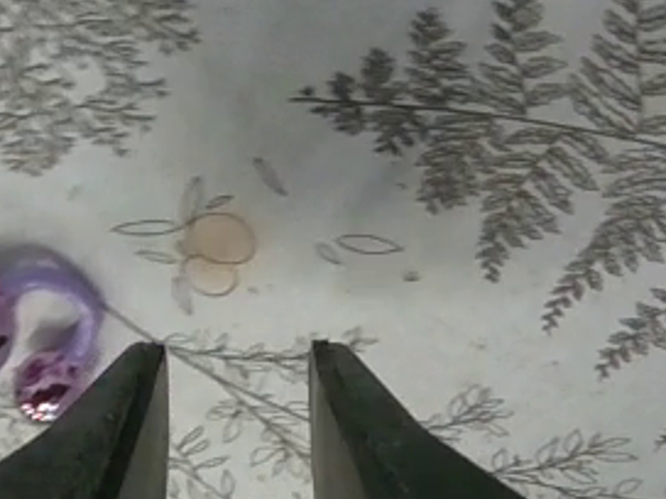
deeper object, the spot at pixel (659, 89) vs the spot at pixel (192, 240): The spot at pixel (192, 240).
deeper object, the spot at pixel (101, 387) vs the spot at pixel (202, 121): The spot at pixel (202, 121).
deeper object, the spot at pixel (20, 368) vs the spot at pixel (79, 424): The spot at pixel (20, 368).
